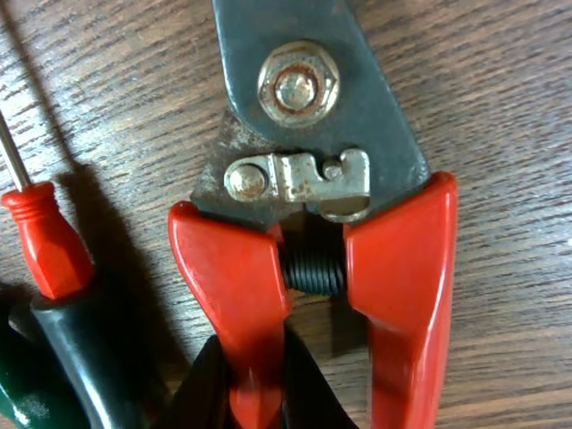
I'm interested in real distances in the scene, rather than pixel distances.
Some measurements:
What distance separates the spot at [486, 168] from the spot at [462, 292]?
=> My estimate is 2.8 centimetres.
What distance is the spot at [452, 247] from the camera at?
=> I'd estimate 6.7 centimetres.
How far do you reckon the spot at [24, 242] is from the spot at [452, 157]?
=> It's about 8.2 centimetres.
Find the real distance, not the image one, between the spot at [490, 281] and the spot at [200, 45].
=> Roughly 7.6 centimetres.
